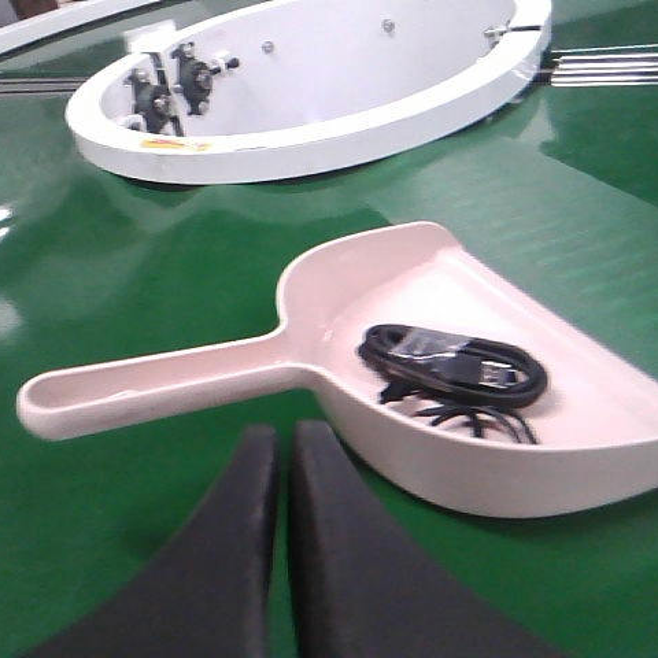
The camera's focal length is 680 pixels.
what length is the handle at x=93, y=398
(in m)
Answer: roughly 0.121 m
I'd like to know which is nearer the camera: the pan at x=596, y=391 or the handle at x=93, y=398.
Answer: the handle
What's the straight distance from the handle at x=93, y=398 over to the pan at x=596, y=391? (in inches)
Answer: roughly 9.7 in
